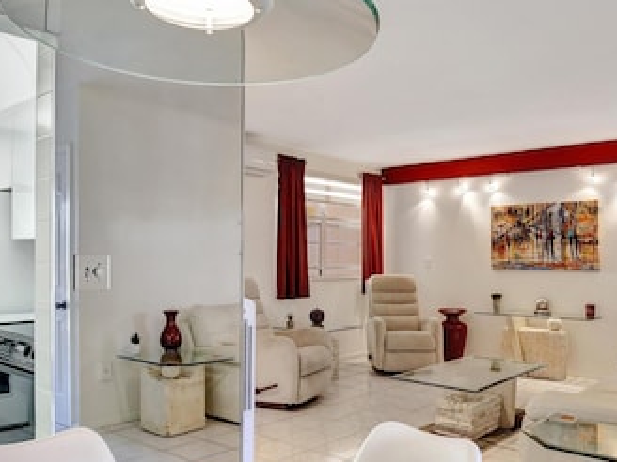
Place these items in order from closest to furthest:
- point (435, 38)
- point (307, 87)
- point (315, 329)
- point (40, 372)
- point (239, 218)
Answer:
point (40, 372) < point (239, 218) < point (435, 38) < point (307, 87) < point (315, 329)

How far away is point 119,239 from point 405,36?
6.39 feet

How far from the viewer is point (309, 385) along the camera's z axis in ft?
16.1

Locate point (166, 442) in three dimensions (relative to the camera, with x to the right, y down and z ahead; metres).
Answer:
(-0.61, 0.92, 2.44)

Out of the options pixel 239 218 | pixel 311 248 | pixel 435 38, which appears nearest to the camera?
pixel 239 218

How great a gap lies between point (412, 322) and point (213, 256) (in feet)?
13.8

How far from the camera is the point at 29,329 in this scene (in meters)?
2.26

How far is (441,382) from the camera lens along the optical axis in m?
3.78

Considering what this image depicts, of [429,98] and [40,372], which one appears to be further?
[429,98]

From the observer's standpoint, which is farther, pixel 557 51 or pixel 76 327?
pixel 557 51

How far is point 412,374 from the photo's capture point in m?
4.05

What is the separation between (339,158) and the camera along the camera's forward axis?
7.19 m

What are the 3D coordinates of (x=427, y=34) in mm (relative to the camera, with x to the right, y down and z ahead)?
(666, -1073, 3235)

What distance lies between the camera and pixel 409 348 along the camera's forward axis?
6083 millimetres

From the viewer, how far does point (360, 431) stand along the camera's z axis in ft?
13.5

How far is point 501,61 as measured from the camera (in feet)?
11.9

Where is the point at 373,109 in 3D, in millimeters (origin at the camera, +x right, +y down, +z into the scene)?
(552, -998, 4868)

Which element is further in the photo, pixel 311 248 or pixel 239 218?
pixel 311 248

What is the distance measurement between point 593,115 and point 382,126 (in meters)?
1.84

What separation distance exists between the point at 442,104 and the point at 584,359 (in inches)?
132

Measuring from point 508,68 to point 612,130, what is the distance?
2.41 metres

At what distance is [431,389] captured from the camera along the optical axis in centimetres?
543

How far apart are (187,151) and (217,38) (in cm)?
118
